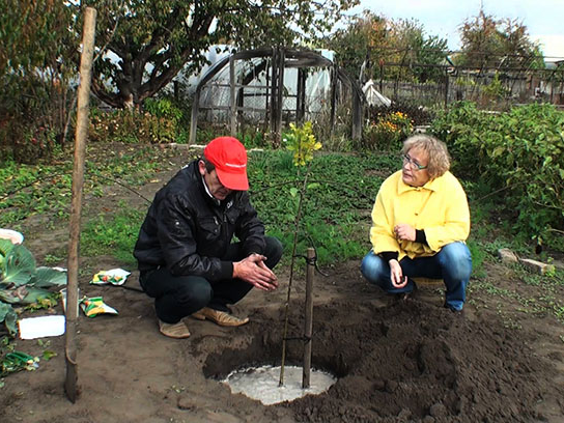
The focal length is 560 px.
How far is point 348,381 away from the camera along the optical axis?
3.20m

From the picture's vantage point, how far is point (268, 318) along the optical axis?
153 inches

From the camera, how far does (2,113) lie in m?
8.55

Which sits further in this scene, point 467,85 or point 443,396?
point 467,85

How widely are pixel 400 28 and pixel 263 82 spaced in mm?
14315

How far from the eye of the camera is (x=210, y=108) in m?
12.9

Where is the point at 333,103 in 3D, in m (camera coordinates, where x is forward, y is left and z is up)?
(12.75, -1.17, 2.46)

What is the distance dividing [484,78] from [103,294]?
18424 mm

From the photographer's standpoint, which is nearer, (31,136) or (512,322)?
(512,322)

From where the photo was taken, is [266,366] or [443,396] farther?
[266,366]

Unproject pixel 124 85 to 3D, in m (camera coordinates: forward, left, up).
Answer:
(13.13, 3.65, 2.93)

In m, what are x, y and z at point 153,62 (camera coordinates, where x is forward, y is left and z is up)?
(13.36, 3.03, 3.52)

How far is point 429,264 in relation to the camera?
12.5 feet

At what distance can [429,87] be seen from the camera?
18.2m

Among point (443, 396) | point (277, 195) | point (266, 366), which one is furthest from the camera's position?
point (277, 195)

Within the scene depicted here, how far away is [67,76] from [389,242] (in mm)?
7345

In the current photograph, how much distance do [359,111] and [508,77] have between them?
10.3 metres

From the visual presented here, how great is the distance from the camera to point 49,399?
9.07 ft

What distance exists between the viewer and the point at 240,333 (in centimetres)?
367

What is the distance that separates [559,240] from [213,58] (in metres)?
12.3

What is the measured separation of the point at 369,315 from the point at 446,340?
2.19 ft

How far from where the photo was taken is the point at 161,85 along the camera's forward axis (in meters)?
13.6

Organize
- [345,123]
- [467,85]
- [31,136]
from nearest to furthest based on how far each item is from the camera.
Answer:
[31,136], [345,123], [467,85]
